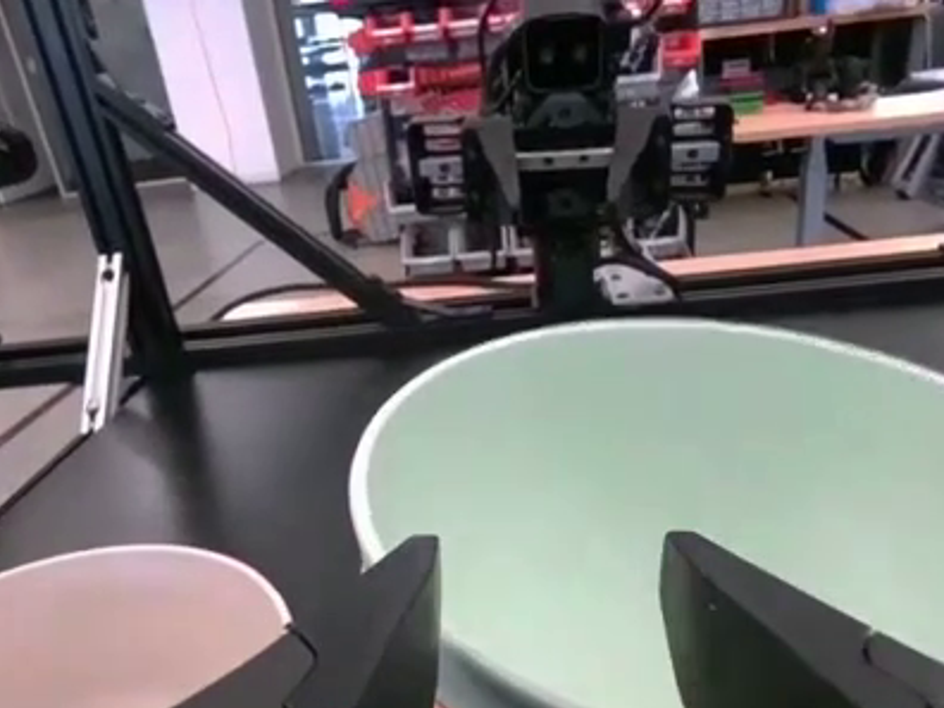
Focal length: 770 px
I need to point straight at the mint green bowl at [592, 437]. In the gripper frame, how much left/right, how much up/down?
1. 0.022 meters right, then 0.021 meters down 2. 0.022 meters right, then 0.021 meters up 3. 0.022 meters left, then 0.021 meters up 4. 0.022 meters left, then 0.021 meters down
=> 1.
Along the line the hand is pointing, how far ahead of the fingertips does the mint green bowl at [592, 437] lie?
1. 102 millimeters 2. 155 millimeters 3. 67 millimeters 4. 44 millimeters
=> 1.
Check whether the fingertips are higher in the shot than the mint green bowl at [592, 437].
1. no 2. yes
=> 1.
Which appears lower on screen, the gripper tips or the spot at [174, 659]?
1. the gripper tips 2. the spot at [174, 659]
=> 2.
